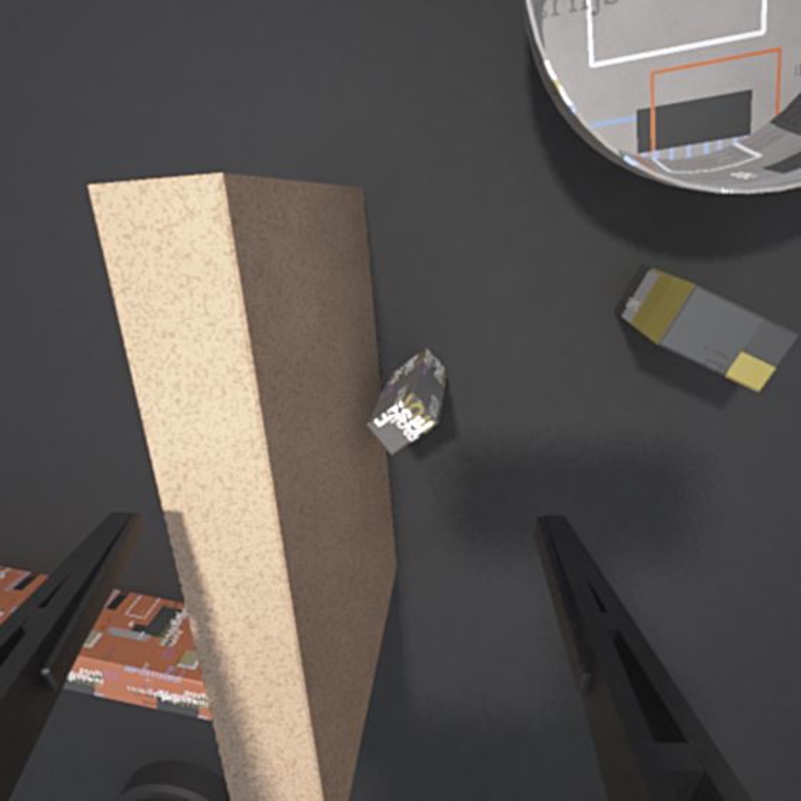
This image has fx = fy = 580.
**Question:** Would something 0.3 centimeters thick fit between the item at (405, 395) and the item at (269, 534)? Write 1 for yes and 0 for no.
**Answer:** 1

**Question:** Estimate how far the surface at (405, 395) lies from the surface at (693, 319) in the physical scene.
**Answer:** Approx. 10.1 centimeters.

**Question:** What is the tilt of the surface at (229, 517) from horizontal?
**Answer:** Approx. 0 deg.

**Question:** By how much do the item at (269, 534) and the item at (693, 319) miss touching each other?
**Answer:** Approx. 10.9 centimeters.

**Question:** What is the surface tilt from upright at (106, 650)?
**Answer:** Approx. 0 deg.

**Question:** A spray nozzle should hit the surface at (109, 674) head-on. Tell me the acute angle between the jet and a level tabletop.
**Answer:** Approx. 90 deg.

